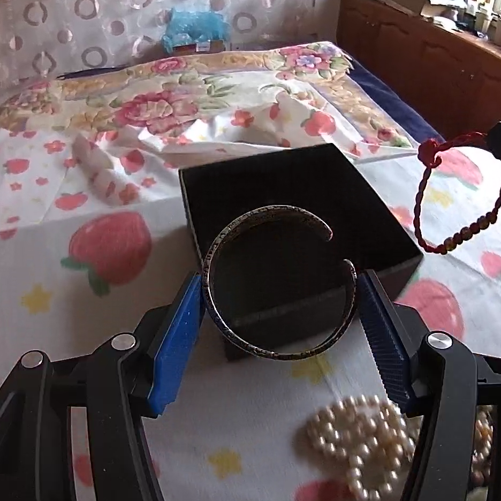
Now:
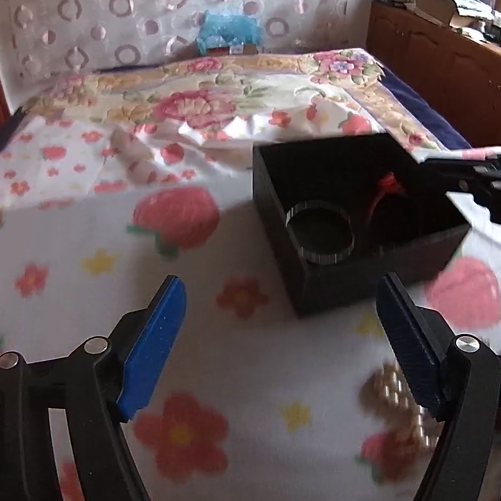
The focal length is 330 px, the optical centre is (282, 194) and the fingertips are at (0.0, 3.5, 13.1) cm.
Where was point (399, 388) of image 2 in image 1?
[335, 437]
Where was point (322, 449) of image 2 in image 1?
[254, 496]
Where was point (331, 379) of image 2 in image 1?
[263, 425]
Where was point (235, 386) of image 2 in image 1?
[163, 431]
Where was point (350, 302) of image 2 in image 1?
[283, 344]
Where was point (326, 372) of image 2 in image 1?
[258, 418]
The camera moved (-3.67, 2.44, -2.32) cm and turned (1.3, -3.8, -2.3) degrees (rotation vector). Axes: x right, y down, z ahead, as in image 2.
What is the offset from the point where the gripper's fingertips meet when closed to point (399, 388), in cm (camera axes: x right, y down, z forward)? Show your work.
Match in image 1: (335, 437)
Lens distortion: too large to triangulate
Estimated depth ≈ 16.5 cm
Right of the camera ≈ 7.1 cm
Down from the camera ≈ 11.7 cm
Offset = (right, down, depth) - fingertips = (7.1, 11.7, 16.5) - (0.0, 3.5, 13.1) = (7.1, 8.2, 3.4) cm
Between the fingers? no
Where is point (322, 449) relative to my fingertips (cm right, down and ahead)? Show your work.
Match in image 1: (254, 496)
Lens distortion: too large to triangulate
Estimated depth ≈ 14.3 cm
Right of the camera ≈ 2.3 cm
Down from the camera ≈ 14.3 cm
Offset = (right, down, depth) - fingertips = (2.3, 14.3, 14.3) - (0.0, 3.5, 13.1) = (2.3, 10.8, 1.2) cm
Between the fingers? no
